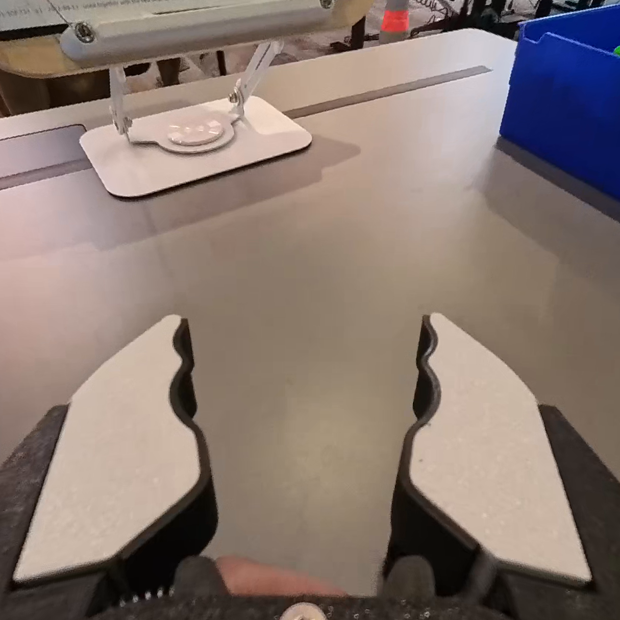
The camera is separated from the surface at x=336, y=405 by 242mm.
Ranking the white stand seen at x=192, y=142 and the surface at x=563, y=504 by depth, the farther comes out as the white stand seen at x=192, y=142.
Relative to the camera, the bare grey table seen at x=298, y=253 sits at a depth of 343mm.
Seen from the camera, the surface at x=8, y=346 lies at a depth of 274mm.
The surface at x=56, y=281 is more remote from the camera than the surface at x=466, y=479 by 251mm.
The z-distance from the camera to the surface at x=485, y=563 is 57mm.
